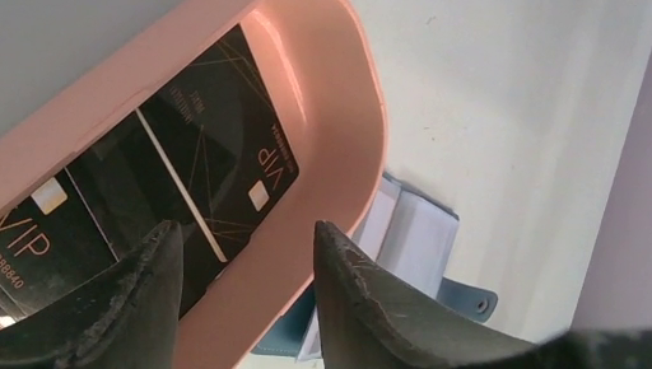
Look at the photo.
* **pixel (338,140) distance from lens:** 23 cm
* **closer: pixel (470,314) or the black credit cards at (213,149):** The black credit cards at (213,149)
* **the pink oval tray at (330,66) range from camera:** 21 cm
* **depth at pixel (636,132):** 74 cm
